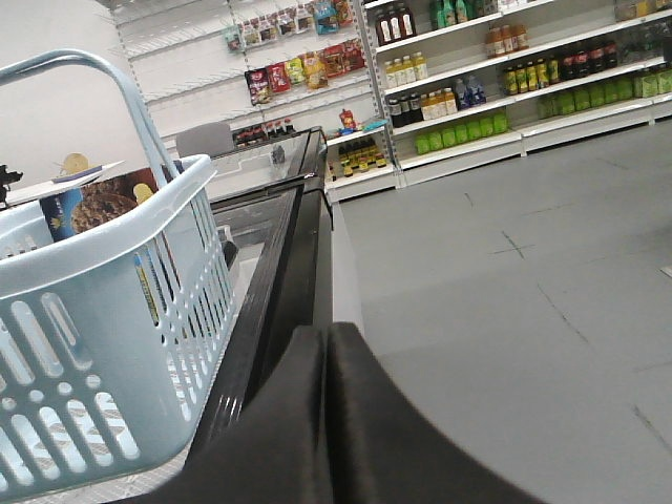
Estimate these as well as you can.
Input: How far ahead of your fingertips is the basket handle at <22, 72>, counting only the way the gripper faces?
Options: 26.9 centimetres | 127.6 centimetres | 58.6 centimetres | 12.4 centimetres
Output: 26.9 centimetres
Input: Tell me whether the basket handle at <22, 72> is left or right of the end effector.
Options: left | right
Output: left
